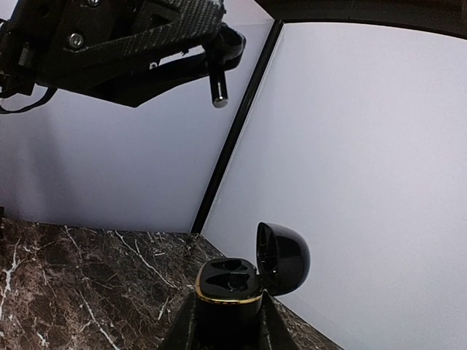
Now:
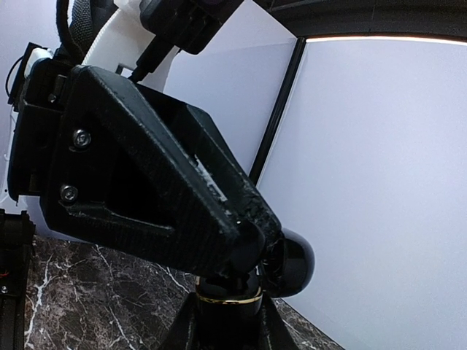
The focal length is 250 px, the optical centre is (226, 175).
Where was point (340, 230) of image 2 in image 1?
[312, 212]
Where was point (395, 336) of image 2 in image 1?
[368, 318]
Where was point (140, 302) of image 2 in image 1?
[110, 285]
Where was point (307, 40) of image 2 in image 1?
[285, 22]
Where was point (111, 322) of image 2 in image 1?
[81, 306]
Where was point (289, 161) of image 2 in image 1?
[261, 141]
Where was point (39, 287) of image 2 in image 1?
[8, 272]
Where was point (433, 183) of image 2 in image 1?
[406, 167]
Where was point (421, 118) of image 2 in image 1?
[396, 103]
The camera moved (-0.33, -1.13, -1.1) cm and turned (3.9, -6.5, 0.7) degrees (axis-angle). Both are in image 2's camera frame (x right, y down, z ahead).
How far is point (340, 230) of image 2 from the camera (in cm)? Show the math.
Same point in image 1: (312, 212)
Lens distortion: too large to triangulate
Depth ≈ 67.0 cm
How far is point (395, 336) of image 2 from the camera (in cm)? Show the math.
Same point in image 1: (368, 318)
Lens distortion: too large to triangulate
Depth ≈ 44.9 cm
